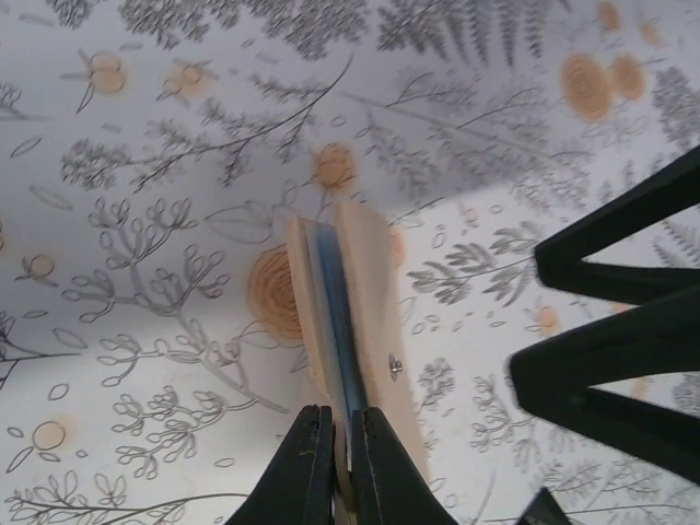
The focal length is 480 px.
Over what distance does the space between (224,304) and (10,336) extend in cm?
6.9

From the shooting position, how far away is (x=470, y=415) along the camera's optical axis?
0.720ft

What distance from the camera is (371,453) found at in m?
0.071

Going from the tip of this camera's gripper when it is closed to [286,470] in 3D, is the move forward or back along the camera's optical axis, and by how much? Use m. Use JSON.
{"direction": "back", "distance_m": 0.030}

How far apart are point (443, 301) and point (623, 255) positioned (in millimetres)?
130

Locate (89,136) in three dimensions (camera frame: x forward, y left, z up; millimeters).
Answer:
(163, 92, 45)

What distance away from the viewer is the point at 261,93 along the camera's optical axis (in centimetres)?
19.2

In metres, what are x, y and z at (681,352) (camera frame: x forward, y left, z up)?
(0.088, -0.061, -0.017)

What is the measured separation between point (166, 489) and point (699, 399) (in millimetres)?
305

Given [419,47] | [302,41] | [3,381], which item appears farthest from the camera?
[419,47]

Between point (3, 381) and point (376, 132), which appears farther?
point (376, 132)

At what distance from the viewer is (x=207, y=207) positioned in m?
0.178

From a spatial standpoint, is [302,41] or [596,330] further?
[302,41]

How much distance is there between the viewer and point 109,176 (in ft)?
0.539

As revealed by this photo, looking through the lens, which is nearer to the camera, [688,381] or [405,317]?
[405,317]

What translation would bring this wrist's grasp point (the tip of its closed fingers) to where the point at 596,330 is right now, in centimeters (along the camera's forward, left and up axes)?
(0.5, -5.3, 2.0)

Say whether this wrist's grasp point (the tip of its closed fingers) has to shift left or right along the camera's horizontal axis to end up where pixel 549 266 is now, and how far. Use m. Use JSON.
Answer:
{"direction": "right", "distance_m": 0.068}

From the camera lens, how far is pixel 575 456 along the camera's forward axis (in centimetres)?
24.5

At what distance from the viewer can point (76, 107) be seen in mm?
162

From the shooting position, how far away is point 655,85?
1.009 feet

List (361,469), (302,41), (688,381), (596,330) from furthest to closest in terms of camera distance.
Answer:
(688,381), (302,41), (596,330), (361,469)

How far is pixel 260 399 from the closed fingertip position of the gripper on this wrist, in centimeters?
9.2

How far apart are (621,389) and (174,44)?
28.1cm

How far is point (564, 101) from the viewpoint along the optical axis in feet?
0.884

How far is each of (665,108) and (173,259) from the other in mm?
318

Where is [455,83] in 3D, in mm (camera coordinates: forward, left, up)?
(237, -52, 89)
